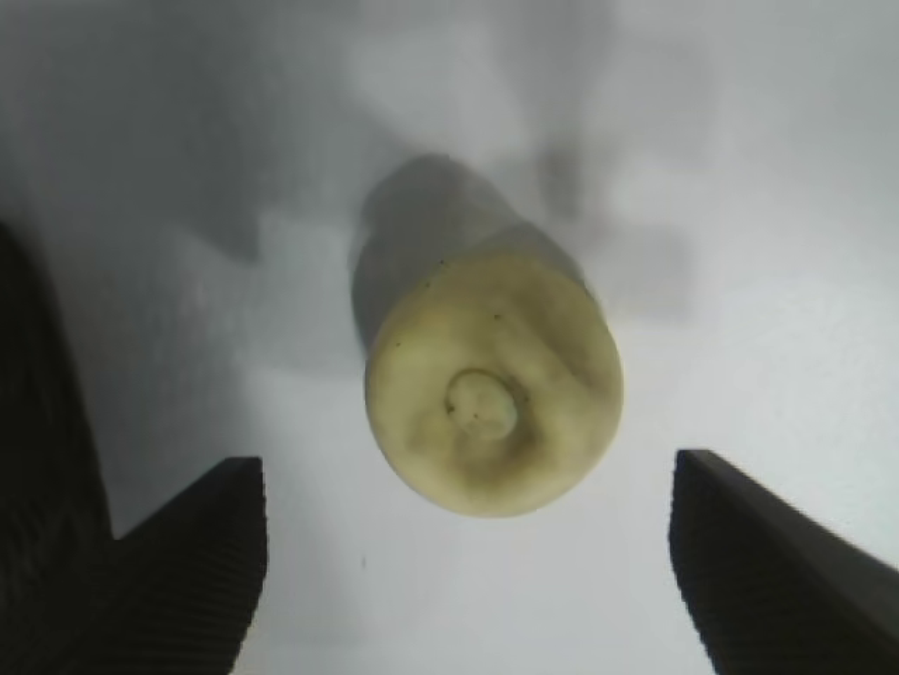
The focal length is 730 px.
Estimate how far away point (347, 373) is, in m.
0.19
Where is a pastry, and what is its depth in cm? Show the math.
Pixel: (495, 390)
Endpoints: (402, 478), (588, 291)
Size in pixels = √((588 - 402)² + (478 - 291)²) = 264 px
Real size ≈ 6.1 cm
Distance from the camera = focal length × real size / size in pixels = 730 × 6.1 / 264 = 16.9 cm
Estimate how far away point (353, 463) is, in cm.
20.1
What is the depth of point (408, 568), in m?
0.21
